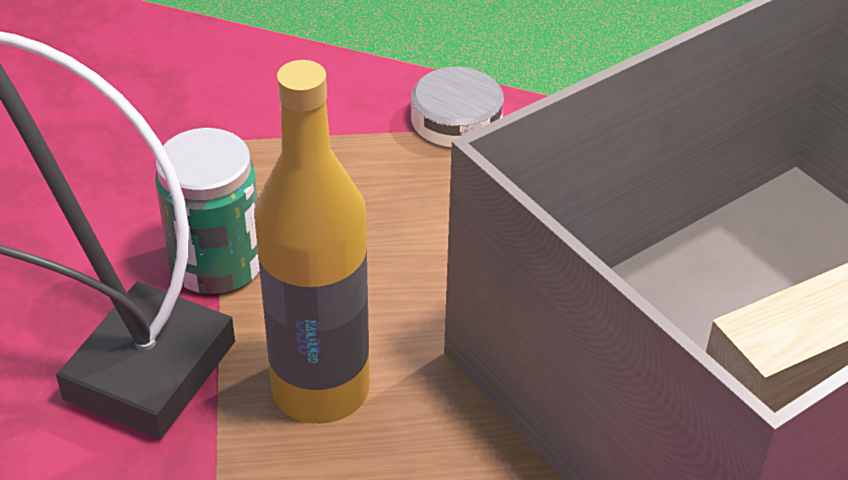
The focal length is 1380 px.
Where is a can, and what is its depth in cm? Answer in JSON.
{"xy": [454, 104], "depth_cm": 125.7}
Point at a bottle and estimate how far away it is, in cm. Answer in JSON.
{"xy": [312, 262], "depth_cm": 91.7}
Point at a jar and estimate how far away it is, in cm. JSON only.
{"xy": [212, 209], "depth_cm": 106.0}
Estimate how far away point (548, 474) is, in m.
1.008
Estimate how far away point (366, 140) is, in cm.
127.4
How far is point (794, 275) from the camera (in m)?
1.153
